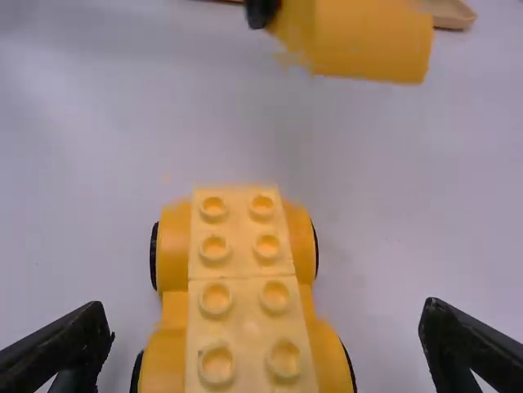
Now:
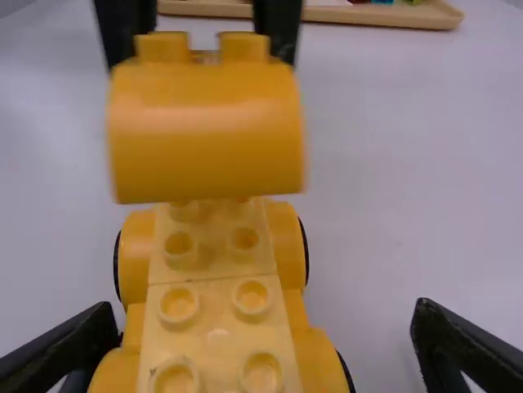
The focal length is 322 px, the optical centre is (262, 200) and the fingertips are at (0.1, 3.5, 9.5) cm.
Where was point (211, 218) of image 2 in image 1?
[239, 223]
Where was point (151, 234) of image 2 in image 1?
[187, 233]
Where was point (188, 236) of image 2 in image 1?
[220, 238]
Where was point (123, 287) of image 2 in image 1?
[160, 276]
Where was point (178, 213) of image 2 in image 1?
[211, 217]
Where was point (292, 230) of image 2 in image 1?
[306, 232]
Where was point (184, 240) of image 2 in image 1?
[217, 242]
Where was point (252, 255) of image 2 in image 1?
[274, 258]
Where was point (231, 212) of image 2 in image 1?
[256, 218]
